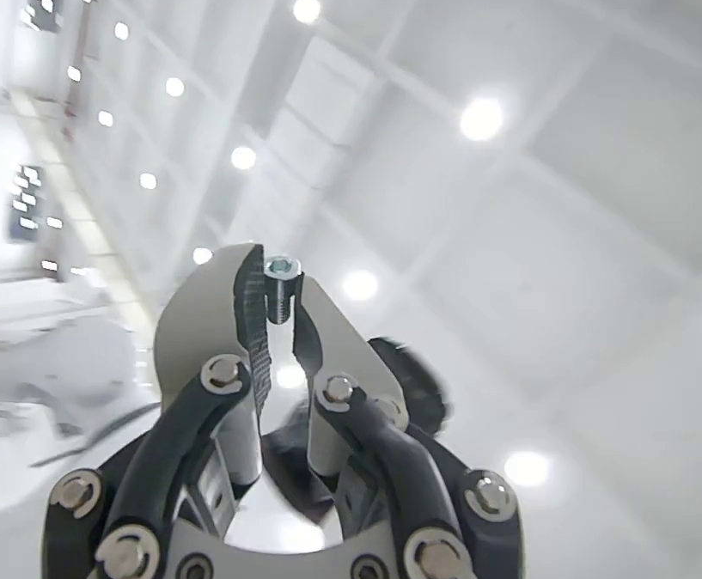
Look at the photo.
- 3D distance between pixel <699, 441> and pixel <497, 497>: 5.0m
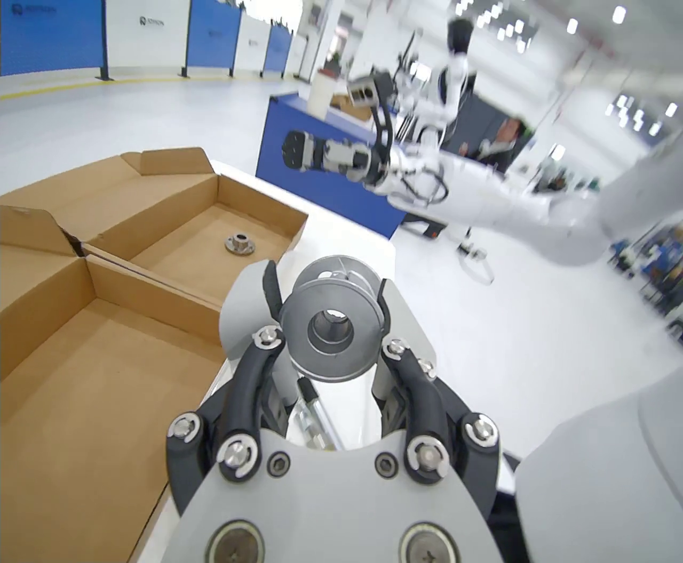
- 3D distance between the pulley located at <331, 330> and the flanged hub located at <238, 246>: 0.4m
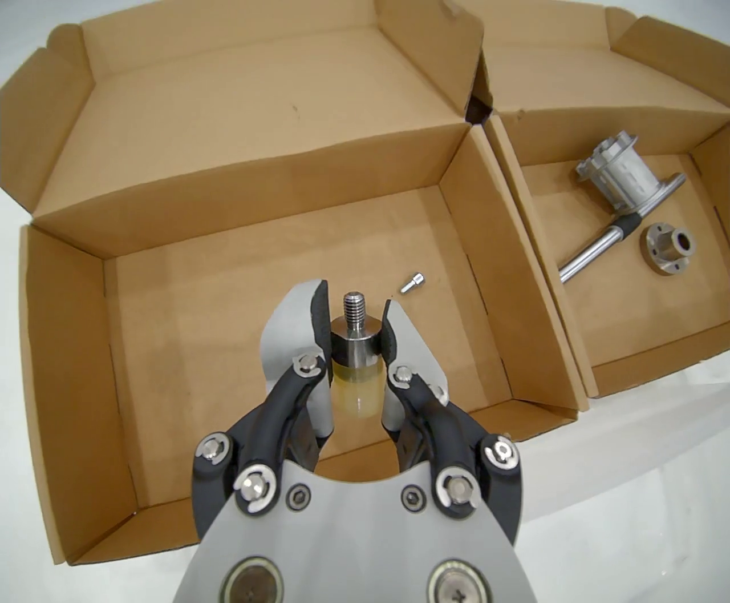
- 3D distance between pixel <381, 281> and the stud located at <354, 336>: 0.1m
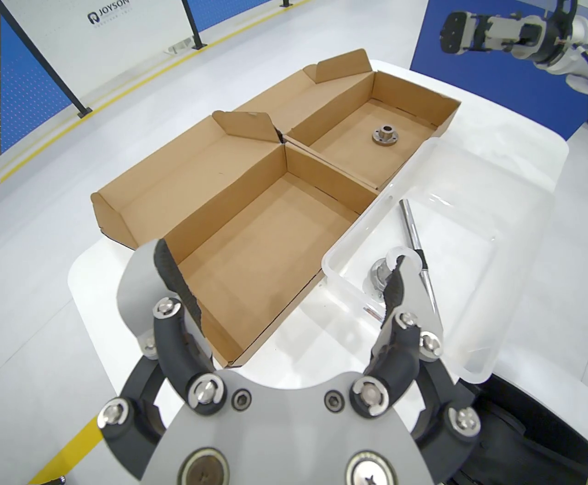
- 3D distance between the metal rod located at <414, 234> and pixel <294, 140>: 0.3m
